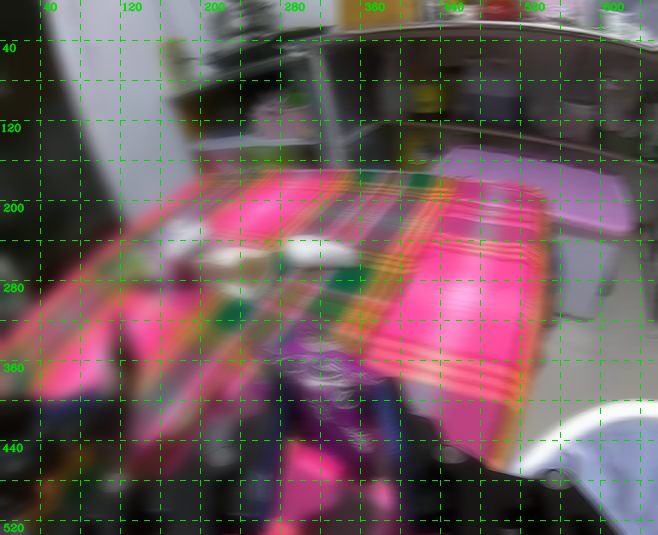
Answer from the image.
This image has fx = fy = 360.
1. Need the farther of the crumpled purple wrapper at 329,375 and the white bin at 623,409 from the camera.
The white bin.
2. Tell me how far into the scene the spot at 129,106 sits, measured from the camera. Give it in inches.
44.9 inches.
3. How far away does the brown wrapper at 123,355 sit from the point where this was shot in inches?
6.0 inches.
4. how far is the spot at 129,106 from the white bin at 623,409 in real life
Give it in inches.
61.9 inches.
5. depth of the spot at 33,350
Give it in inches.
12.8 inches.
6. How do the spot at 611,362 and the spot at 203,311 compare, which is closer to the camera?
The spot at 203,311.
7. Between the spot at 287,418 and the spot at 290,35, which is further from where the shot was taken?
The spot at 290,35.
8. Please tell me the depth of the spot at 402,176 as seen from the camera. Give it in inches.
17.4 inches.
